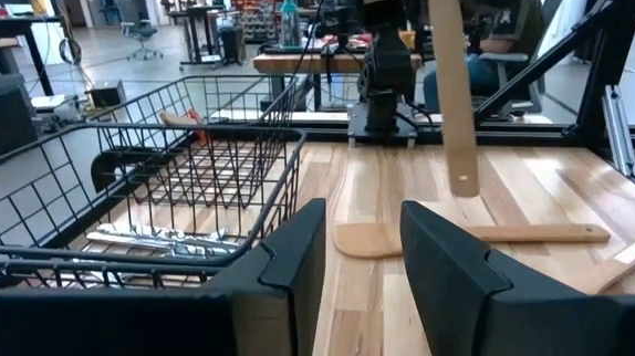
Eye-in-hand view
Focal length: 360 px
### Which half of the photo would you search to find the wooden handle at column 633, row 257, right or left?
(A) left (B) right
(B) right

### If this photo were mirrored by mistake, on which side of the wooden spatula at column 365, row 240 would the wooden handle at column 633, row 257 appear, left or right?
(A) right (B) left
(B) left

